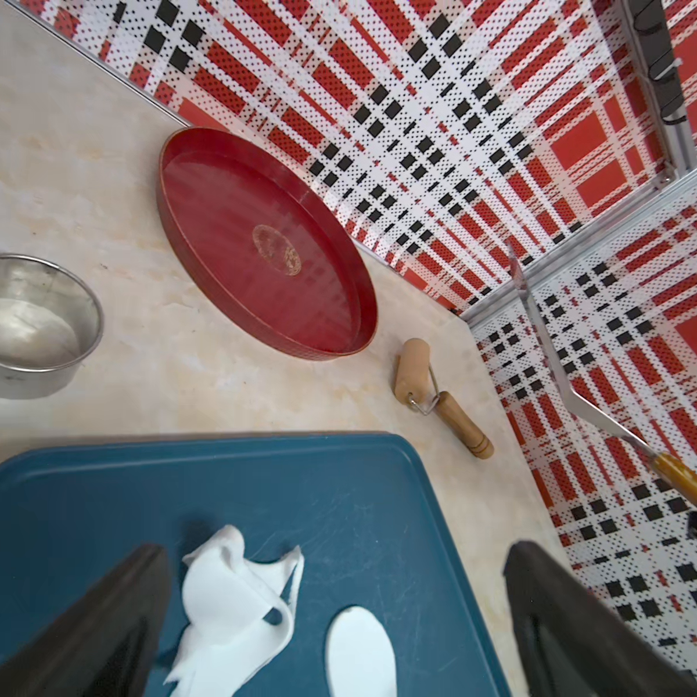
gripper lateral delta to the wrapper:
Left 6.2cm
range to the wrapper:
22.0cm
Fingers up or down in cam image for the wrapper:
Down
